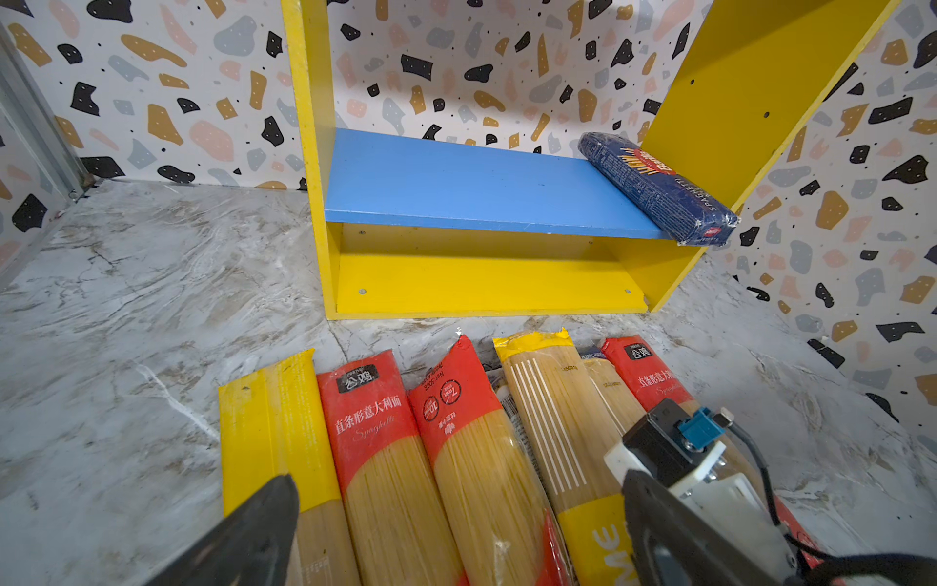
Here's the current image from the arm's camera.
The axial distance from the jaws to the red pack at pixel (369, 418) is 6.6 in.
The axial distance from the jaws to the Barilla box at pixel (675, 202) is 13.6 in.
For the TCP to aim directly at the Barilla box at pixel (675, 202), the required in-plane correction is 10.4 in to the right and 0.7 in up.
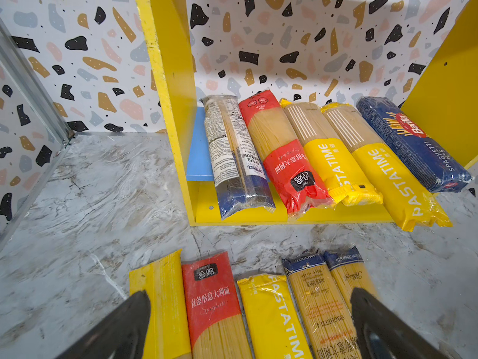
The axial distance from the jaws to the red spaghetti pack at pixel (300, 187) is 7.6 in.
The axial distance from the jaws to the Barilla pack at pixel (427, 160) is 10.4 in.
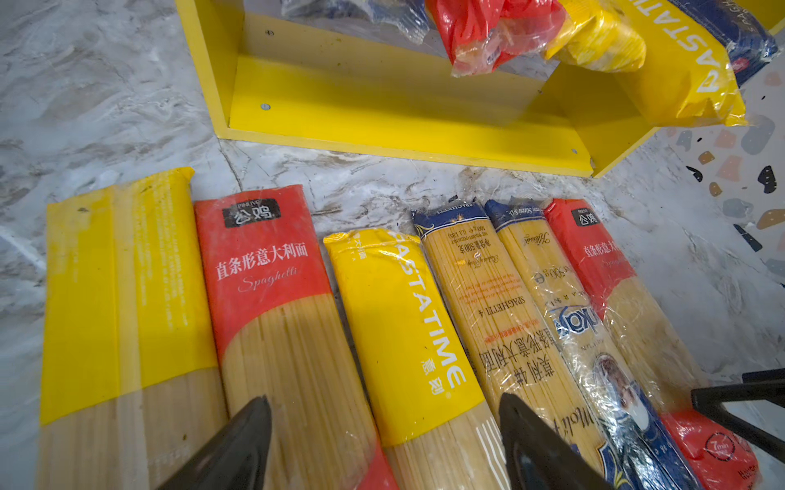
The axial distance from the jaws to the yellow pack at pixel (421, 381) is 2.8 in.
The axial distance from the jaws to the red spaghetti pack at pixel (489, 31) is 5.2 in.
